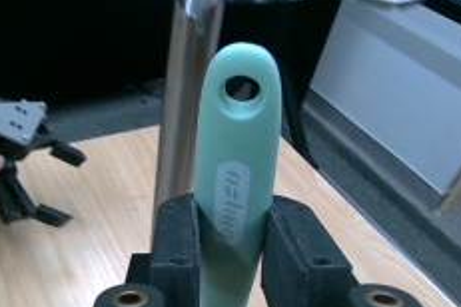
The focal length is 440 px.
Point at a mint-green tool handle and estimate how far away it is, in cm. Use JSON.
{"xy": [238, 128], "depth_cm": 8.9}
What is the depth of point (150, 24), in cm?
171.3
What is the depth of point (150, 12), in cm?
167.8
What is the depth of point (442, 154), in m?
1.49
